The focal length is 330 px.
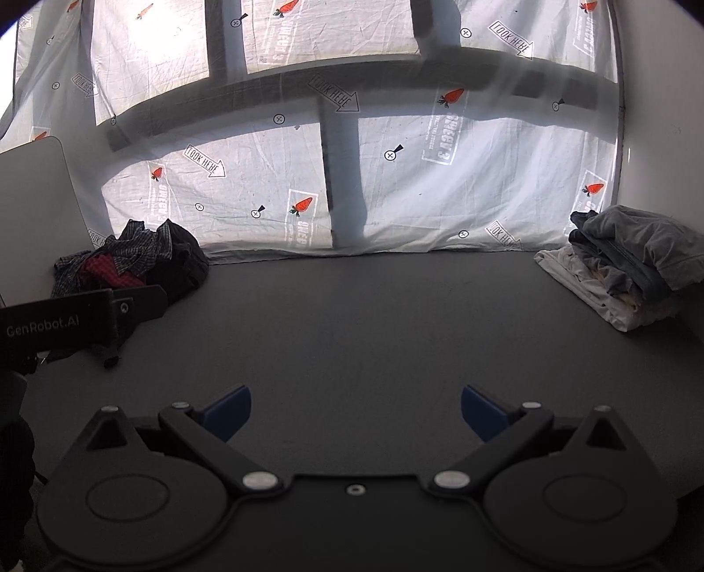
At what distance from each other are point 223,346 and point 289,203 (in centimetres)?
44.5

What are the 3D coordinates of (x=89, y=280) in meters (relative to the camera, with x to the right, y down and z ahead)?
(-0.723, -0.070, 0.659)

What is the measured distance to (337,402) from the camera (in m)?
0.458

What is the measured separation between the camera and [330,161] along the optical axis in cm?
77.0

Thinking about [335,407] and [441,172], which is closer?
[335,407]

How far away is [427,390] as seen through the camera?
46.3cm

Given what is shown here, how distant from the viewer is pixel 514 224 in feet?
2.749

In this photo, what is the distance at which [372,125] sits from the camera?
712mm

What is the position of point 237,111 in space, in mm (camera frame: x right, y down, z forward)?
(-313, -503, 694)

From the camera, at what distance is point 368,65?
0.627 m

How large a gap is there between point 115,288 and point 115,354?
0.200 m

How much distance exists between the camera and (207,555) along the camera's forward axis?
0.035 meters

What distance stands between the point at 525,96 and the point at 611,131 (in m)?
0.298

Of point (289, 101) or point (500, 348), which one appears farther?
point (289, 101)

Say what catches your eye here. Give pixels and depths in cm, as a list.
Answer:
- dark table (352, 317): 63.8 cm

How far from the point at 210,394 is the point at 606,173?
111.4 cm

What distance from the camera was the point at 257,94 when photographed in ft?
2.206

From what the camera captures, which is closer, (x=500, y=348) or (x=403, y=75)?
(x=500, y=348)
